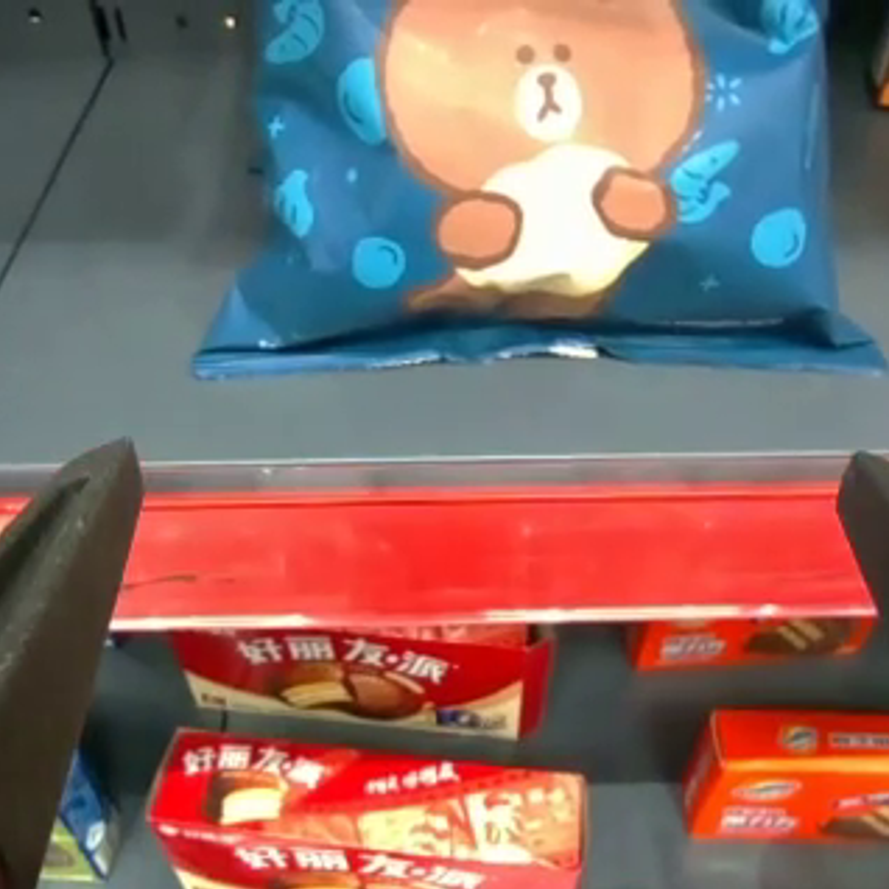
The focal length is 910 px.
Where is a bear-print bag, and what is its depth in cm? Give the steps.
Location: (552, 155)
Edges: (270, 188), (827, 183)
Span in the image = sqrt((827 - 270)^2 + (188 - 183)^2) = 557 px
Real span ≈ 14.3 cm
Depth = focal length * real span / span in the image = 910 * 14.3 / 557 = 23.4 cm
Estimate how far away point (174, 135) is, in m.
0.36
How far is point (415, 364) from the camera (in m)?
0.27
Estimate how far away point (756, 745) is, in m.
0.51
